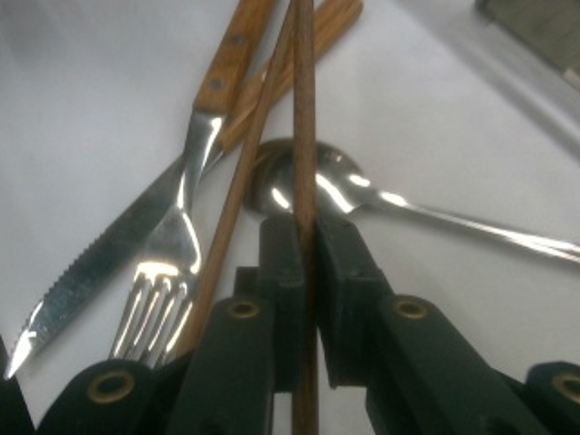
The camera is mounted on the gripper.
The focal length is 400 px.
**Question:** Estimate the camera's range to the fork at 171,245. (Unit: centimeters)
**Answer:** Depth: 14.2 cm.

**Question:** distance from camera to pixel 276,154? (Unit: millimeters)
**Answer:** I'd estimate 155 mm.

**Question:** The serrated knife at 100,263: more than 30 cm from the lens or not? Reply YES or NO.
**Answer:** NO

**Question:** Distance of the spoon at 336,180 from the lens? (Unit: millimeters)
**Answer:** The spoon at 336,180 sits about 153 mm away.

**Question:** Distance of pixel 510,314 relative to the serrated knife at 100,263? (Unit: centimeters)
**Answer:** They're about 14.5 cm apart.

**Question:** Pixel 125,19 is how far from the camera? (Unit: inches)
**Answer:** Estimated at 7.4 in.

